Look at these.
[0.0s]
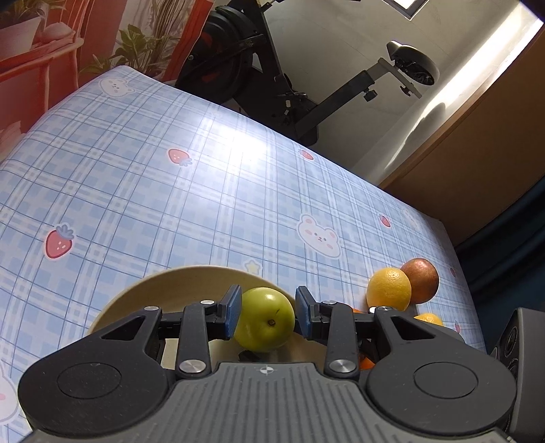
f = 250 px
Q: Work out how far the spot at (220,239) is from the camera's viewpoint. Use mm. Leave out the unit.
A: 230
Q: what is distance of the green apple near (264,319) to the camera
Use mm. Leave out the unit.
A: 145
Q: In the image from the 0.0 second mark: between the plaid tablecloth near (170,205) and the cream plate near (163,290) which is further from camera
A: plaid tablecloth
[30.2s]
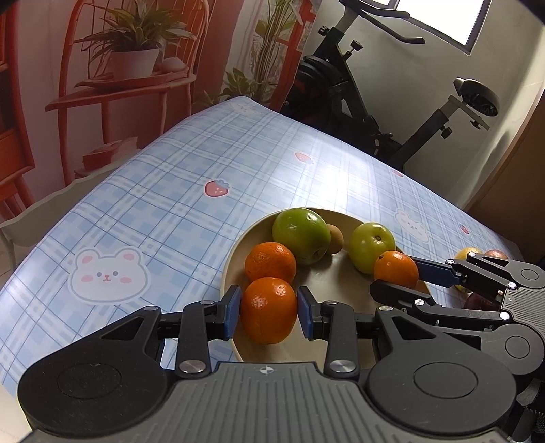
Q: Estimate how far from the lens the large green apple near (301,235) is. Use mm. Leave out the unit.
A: 188
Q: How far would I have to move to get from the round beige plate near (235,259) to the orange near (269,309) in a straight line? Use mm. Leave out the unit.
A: 59
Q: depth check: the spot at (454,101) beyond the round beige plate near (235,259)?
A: Yes.
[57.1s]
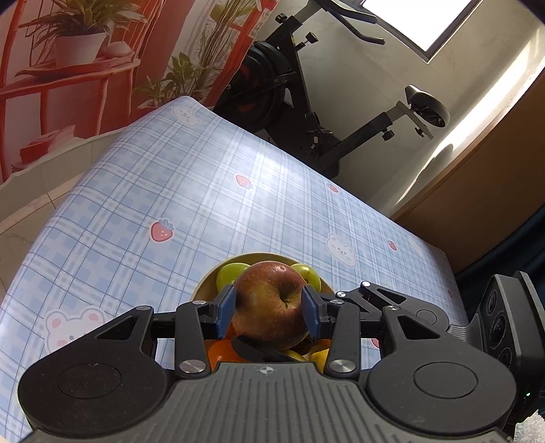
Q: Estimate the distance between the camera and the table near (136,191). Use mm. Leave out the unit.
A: 265
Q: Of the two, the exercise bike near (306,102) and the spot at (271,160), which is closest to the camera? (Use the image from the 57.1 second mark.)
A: spot at (271,160)
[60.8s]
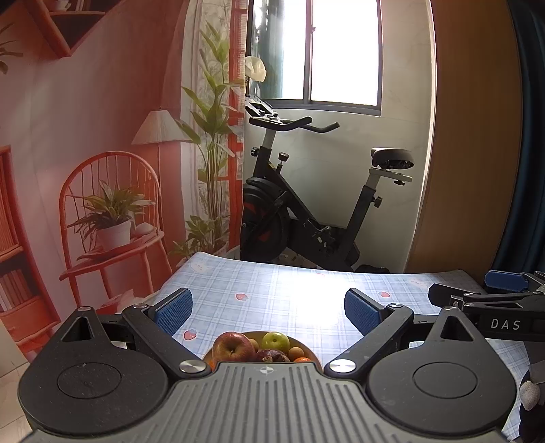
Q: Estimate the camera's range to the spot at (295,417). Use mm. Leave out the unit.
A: 42
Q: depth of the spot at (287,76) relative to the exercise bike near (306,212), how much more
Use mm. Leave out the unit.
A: 241
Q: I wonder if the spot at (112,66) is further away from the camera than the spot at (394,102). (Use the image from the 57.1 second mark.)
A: No.
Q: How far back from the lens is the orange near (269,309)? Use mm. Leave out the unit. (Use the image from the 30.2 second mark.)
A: 127
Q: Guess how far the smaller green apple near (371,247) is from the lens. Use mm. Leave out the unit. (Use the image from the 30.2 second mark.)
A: 207
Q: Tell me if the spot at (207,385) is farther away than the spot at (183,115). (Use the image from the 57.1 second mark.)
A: No.
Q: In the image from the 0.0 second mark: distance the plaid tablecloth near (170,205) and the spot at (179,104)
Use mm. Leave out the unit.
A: 186
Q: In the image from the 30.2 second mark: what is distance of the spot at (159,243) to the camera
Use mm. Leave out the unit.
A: 196
